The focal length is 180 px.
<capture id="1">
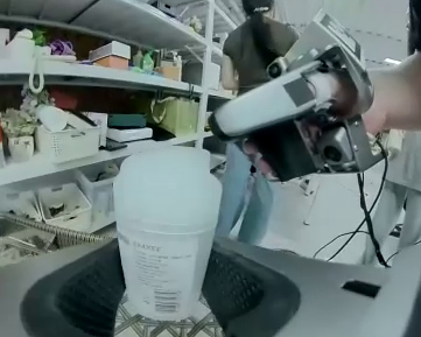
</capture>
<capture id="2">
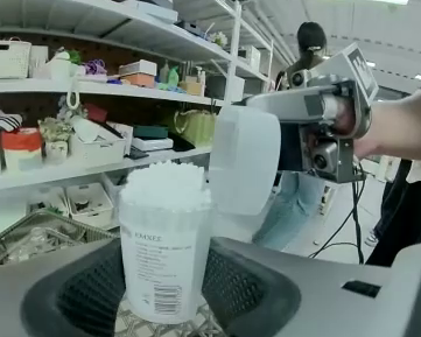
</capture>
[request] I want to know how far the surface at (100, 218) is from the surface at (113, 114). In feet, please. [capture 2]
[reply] 2.9 feet
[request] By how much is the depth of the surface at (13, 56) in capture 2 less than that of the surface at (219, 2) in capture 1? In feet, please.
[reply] 5.8 feet
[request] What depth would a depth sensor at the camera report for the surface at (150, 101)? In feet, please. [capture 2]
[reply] 5.2 feet
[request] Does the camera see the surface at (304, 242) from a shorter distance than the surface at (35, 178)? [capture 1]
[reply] no
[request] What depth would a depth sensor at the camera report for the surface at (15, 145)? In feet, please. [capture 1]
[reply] 1.4 feet
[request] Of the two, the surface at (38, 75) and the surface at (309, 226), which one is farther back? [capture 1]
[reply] the surface at (309, 226)
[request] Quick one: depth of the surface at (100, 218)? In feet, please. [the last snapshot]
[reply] 3.0 feet
